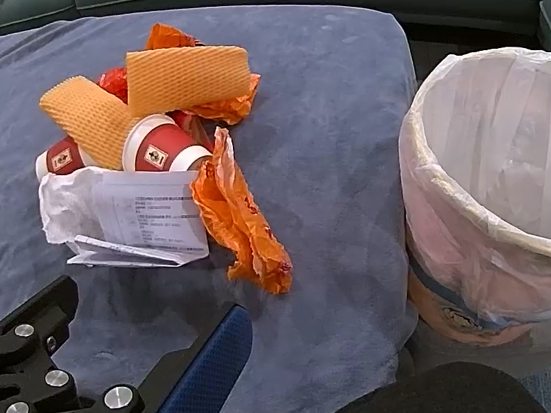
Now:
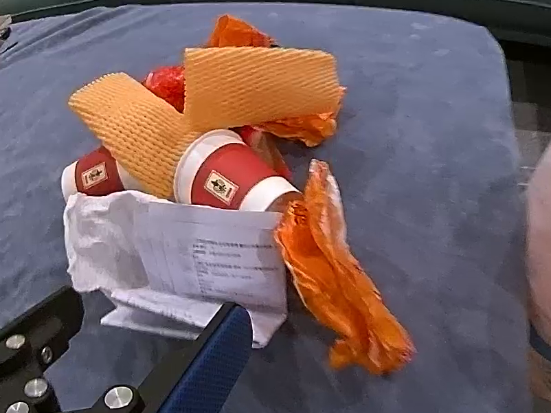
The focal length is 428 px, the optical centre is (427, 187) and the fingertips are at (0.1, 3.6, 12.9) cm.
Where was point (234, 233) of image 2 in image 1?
[165, 190]
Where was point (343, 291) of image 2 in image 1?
[233, 219]
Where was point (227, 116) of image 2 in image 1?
[162, 103]
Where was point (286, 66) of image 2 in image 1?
[207, 60]
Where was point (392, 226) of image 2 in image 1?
[293, 184]
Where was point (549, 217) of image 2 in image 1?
[405, 161]
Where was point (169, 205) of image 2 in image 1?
[117, 174]
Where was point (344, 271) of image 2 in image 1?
[234, 204]
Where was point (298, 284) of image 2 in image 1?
[204, 218]
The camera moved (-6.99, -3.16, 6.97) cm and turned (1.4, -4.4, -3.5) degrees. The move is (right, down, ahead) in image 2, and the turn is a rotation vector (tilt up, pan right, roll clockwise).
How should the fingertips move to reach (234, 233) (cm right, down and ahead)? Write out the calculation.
Match in image 1: (165, 190)
Lens distortion: too large to triangulate
Depth by eye ≈ 25.1 cm
Right of the camera ≈ -12.2 cm
Down from the camera ≈ 2.9 cm
From the fingertips = (right, down, depth) - fingertips = (-12.2, 2.9, 25.1) - (0.1, 3.6, 12.9) = (-12.3, -0.7, 12.2) cm
Is that point where the fingertips would close? no
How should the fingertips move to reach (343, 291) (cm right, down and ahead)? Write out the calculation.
Match in image 1: (233, 219)
Lens distortion: too large to triangulate
Depth by eye ≈ 21.0 cm
Right of the camera ≈ -4.3 cm
Down from the camera ≈ 5.3 cm
From the fingertips = (right, down, depth) - fingertips = (-4.3, 5.3, 21.0) - (0.1, 3.6, 12.9) = (-4.4, 1.7, 8.1) cm
Is that point where the fingertips would close? no
